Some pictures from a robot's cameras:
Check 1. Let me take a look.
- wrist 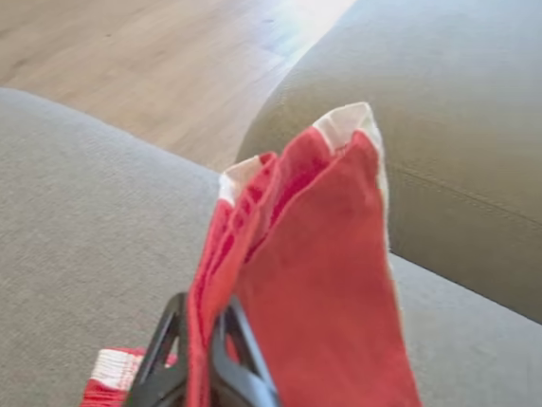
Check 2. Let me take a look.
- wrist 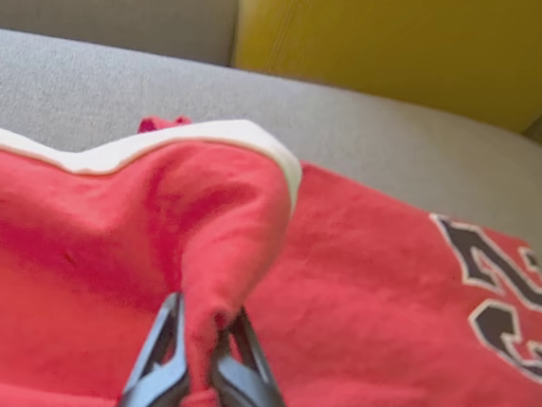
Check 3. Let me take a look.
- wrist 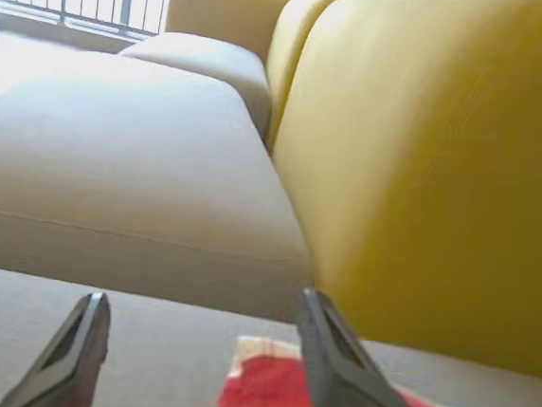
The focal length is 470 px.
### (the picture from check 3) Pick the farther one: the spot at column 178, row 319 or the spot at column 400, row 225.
Of the spot at column 178, row 319 and the spot at column 400, row 225, the more distant from the viewpoint is the spot at column 400, row 225.

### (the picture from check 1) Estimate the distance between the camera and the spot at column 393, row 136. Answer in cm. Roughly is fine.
The distance between the lens and the spot at column 393, row 136 is 51 centimetres.

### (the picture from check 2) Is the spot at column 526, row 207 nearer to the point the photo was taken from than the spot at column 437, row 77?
Yep

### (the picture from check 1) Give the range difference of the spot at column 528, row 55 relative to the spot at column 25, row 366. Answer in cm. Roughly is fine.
Relative to the spot at column 25, row 366, the spot at column 528, row 55 is further back by 36 centimetres.

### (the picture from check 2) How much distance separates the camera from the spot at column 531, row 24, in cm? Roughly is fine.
Relative to the camera, the spot at column 531, row 24 sits at a depth of 41 centimetres.

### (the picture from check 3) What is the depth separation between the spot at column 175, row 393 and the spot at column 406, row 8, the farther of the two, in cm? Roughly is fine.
The spot at column 406, row 8 sits deeper in the scene than the spot at column 175, row 393, by 48 centimetres.

